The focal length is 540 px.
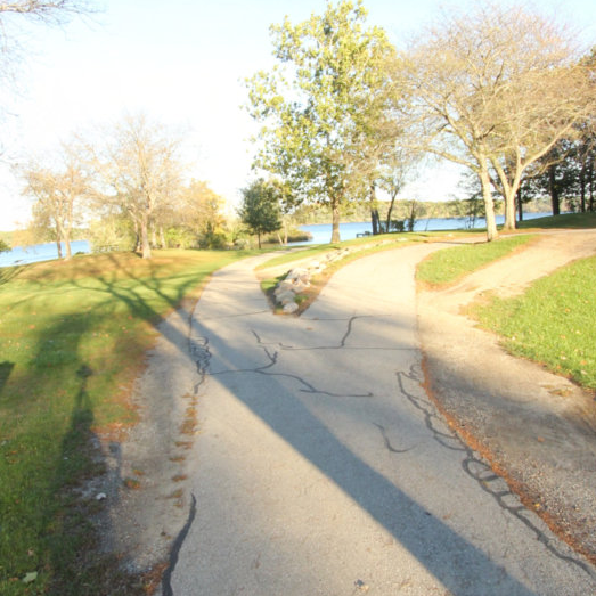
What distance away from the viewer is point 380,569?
370cm

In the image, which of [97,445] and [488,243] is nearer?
[97,445]

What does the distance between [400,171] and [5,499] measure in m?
31.0

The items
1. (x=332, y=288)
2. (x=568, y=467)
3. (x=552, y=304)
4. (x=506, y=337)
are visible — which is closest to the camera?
(x=568, y=467)

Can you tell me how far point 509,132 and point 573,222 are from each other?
17.1 metres

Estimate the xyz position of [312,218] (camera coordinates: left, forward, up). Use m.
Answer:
(-1.16, 47.40, 7.13)

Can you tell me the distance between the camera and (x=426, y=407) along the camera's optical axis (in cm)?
673

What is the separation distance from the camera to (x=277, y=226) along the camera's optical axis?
48.1m

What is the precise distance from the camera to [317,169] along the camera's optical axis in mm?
33441

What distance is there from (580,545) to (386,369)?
4381 millimetres

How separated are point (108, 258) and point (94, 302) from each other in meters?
18.2

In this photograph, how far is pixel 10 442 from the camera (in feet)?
19.2

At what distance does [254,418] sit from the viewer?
655 centimetres

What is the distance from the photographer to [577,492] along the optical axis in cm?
469

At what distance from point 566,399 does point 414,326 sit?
4304 mm

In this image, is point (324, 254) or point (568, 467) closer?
point (568, 467)

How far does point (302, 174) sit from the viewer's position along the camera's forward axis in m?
33.7

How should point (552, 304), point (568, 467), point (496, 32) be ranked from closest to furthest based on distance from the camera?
point (568, 467)
point (552, 304)
point (496, 32)

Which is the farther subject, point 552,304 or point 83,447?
point 552,304

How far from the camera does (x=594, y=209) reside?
51.9m

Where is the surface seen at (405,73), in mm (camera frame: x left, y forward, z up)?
(-4514, 23147, 9666)

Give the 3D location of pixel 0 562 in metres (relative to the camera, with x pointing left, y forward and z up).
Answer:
(2.08, 3.73, -1.83)

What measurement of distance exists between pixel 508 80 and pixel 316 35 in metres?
15.2
